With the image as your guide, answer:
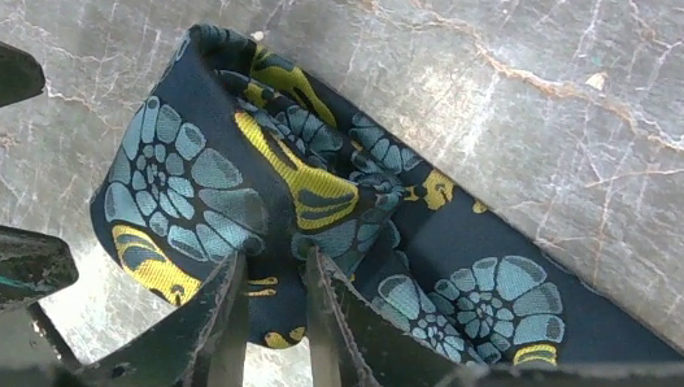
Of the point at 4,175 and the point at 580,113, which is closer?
the point at 580,113

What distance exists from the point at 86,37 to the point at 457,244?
0.566ft

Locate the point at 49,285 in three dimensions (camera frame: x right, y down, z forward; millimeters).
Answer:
(-66, 21, 121)

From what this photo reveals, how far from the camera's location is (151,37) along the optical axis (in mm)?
212

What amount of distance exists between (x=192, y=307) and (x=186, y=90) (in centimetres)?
6.0

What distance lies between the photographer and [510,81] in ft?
0.535

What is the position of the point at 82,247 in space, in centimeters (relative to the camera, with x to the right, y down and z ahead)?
(-11.2, 2.3, 23.1)

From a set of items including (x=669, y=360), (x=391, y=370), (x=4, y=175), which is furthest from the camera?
(x=4, y=175)

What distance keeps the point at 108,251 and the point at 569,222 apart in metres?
0.128

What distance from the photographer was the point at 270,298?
0.151 meters

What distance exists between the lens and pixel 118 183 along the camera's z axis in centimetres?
14.9

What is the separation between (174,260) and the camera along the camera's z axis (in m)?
0.147

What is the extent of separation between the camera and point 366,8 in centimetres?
17.8

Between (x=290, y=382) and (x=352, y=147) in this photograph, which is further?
(x=290, y=382)

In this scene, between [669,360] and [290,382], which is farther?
[290,382]

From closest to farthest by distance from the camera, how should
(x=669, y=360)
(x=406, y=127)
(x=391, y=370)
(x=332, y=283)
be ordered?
(x=391, y=370) → (x=332, y=283) → (x=669, y=360) → (x=406, y=127)

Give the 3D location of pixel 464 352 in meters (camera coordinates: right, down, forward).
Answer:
(0.033, 0.043, 0.156)

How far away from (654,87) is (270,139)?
0.322 feet

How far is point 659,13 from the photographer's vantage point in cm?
14.9

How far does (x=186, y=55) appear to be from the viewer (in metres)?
0.140

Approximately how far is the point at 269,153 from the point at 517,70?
7.7 cm

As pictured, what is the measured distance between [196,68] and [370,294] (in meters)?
0.077

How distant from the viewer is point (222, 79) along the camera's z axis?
0.474 feet
